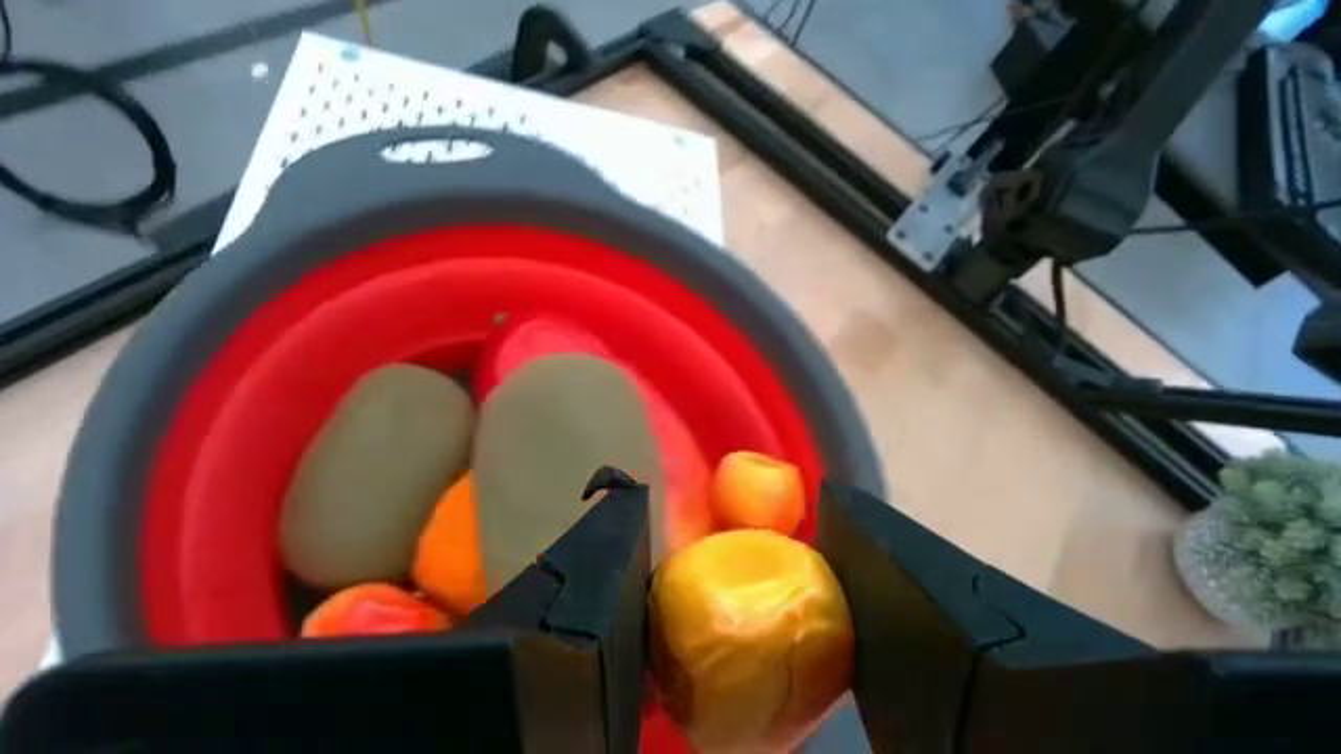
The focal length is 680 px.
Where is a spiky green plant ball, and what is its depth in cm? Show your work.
Location: (1268, 533)
Edges: (1257, 455), (1257, 631)
Span in pixels = 631 - 455 = 176 px
True span ~ 12.5 cm
Depth = focal length * true span / span in pixels = 680 * 12.5 / 176 = 48.3 cm
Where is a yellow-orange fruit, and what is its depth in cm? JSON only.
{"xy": [753, 614], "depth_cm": 8.4}
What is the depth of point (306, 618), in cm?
18.2
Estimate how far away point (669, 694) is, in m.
0.09
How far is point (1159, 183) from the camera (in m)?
0.79
